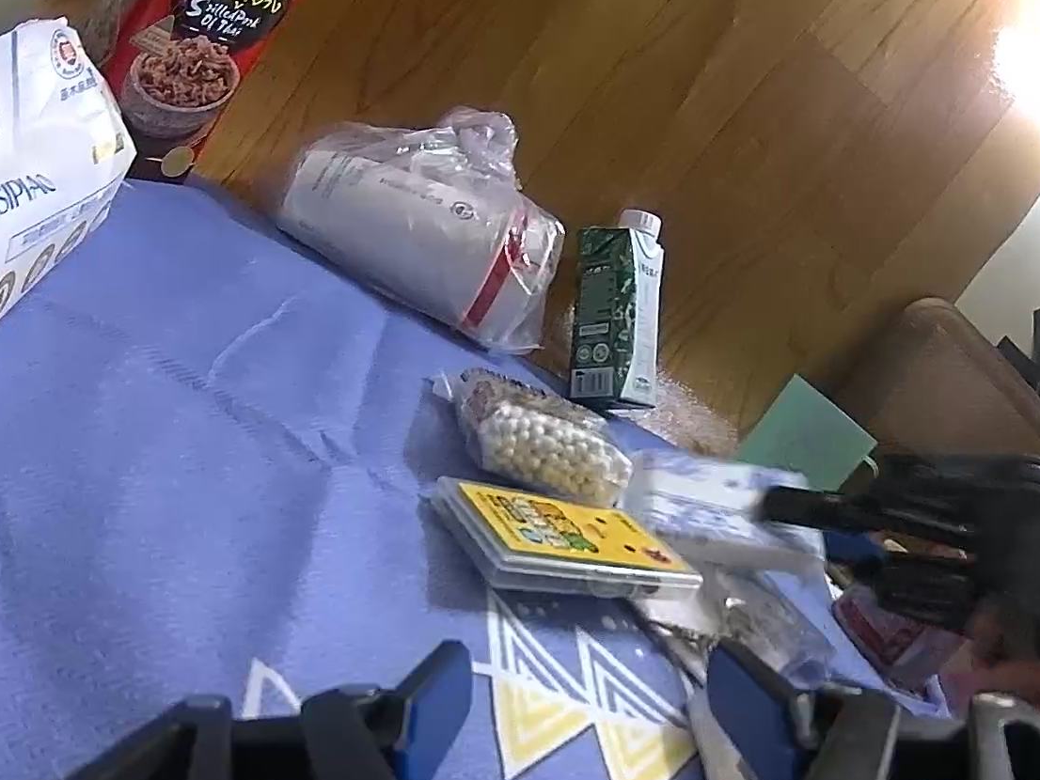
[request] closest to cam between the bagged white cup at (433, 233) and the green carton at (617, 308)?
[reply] the bagged white cup
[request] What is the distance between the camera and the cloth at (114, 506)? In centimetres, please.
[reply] 14.1 cm
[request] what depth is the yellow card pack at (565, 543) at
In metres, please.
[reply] 0.237 m
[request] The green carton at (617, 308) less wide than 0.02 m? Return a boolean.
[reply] false
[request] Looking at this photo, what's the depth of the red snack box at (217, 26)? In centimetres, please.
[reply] 25.3 cm
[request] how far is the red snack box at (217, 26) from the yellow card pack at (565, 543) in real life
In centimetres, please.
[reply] 30.9 cm
